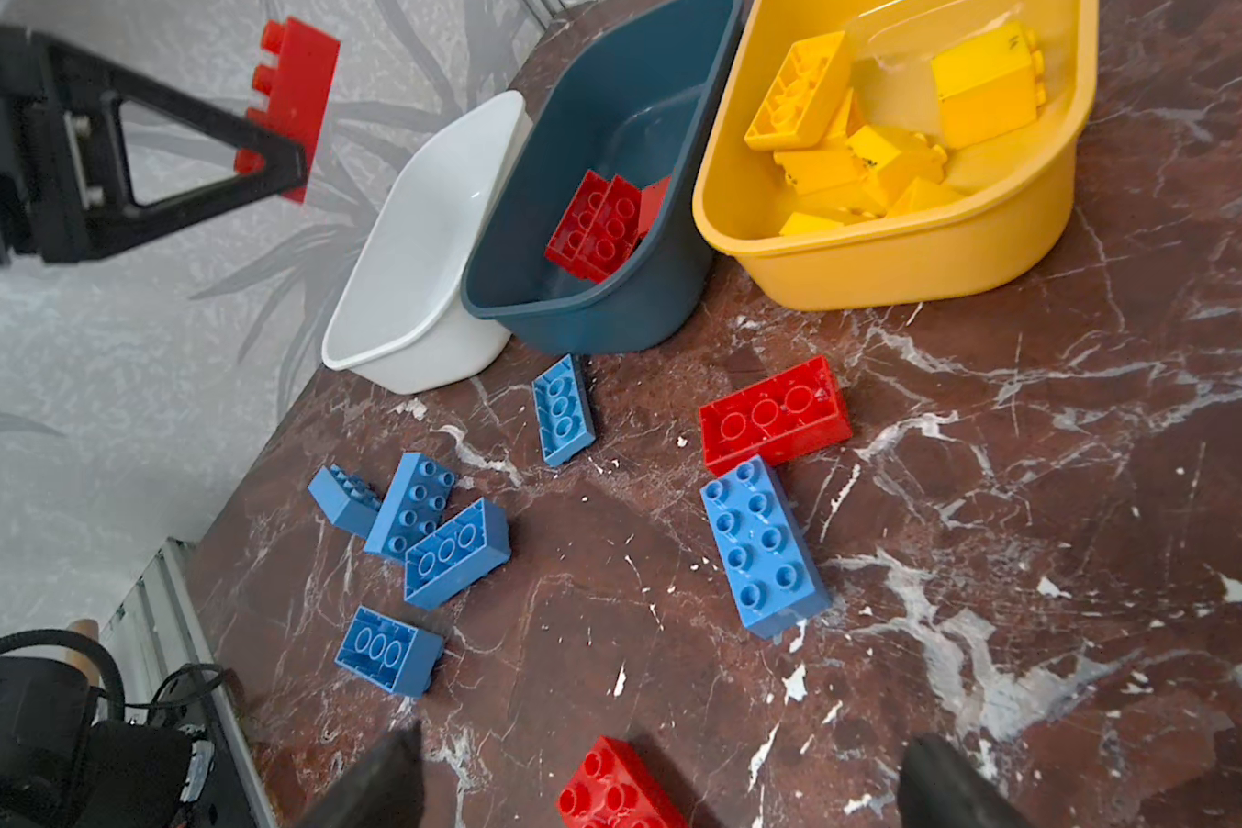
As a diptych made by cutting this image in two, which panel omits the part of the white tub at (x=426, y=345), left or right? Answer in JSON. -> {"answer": "right"}
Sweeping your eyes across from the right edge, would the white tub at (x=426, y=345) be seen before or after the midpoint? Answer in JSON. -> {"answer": "after"}
